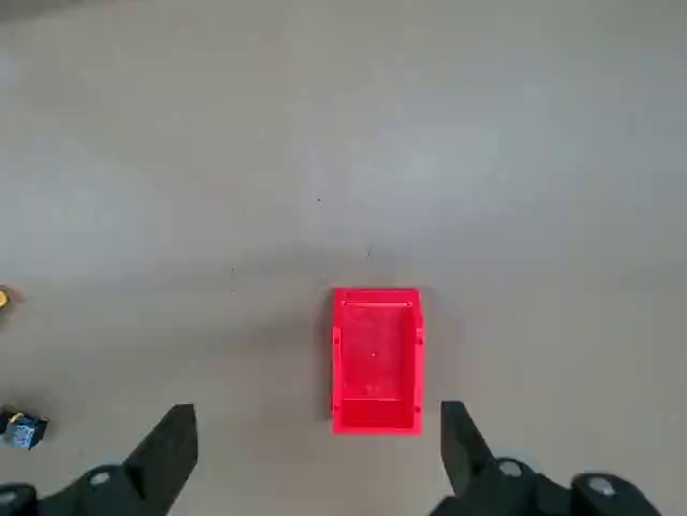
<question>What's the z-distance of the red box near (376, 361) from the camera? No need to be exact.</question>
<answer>approximately 23 in</answer>
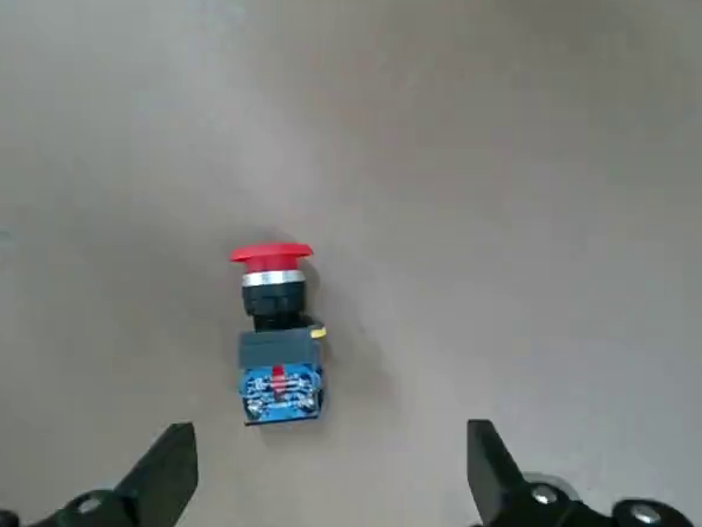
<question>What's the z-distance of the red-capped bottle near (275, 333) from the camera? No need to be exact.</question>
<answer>approximately 8 in</answer>
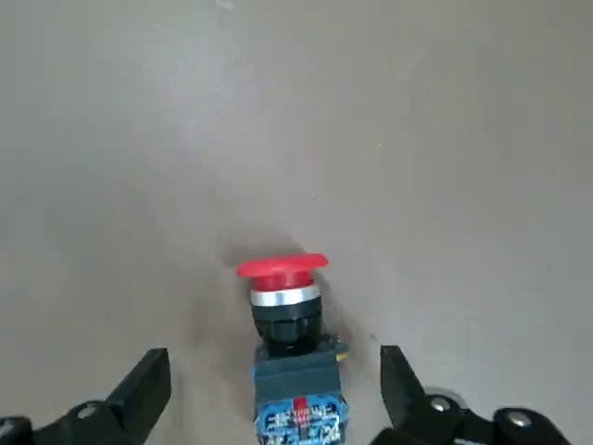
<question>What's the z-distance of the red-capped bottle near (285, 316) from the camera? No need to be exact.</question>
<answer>approximately 5 in</answer>
